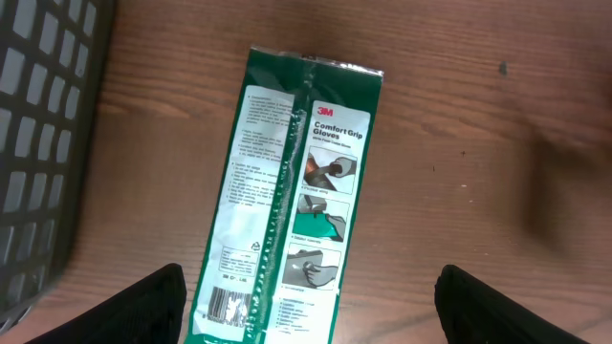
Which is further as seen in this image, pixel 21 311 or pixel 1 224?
pixel 21 311

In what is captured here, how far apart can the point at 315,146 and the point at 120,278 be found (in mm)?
219

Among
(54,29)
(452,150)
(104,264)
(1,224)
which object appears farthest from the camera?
(452,150)

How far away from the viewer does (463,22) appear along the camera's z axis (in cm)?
34.0

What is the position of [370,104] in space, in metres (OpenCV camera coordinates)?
(0.063, -0.069, 0.315)

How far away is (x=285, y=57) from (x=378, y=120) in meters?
0.114

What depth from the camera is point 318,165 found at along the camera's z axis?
30.0cm

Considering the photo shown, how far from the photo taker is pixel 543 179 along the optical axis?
33.6 cm

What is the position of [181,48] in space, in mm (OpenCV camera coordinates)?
(-127, -124, 307)

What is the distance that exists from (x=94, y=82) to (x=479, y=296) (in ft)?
1.123

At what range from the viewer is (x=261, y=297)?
11.09 inches

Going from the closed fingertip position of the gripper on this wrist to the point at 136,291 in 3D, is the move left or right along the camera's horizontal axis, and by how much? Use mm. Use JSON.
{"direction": "left", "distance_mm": 42}

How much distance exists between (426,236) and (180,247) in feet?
0.801

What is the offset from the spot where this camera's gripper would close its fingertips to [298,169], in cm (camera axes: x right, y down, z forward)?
(-0.8, -3.7, 20.2)

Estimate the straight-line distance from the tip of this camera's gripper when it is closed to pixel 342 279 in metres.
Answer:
0.214

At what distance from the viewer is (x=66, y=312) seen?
279mm

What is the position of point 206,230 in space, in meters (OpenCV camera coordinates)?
(-0.098, 0.056, 0.296)

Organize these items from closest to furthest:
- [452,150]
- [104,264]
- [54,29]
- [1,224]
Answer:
[1,224], [54,29], [104,264], [452,150]

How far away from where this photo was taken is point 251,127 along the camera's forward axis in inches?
11.70

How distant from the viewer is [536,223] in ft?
1.087

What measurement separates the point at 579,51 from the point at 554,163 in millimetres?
136

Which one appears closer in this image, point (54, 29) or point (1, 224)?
point (1, 224)

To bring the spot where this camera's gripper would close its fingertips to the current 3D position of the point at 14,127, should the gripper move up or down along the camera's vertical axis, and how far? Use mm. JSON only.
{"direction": "up", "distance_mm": 63}

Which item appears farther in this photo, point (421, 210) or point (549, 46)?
point (549, 46)

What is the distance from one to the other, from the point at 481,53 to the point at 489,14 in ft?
0.157

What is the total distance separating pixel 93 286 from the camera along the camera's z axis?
0.927 feet

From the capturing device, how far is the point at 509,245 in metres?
0.326
